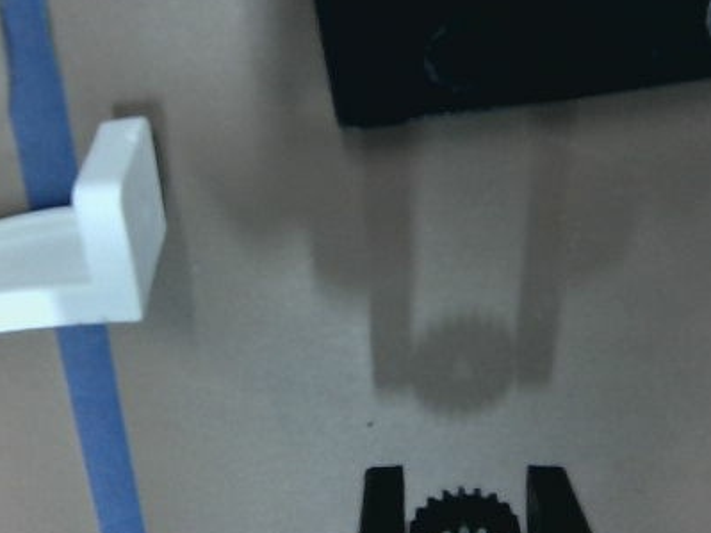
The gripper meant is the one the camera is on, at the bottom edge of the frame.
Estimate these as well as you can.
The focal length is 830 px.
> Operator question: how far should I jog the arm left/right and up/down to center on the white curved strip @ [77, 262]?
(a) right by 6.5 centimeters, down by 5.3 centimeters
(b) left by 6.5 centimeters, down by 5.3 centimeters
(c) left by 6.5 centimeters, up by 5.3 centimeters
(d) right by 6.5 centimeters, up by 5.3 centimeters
c
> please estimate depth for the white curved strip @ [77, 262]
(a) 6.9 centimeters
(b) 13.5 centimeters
b
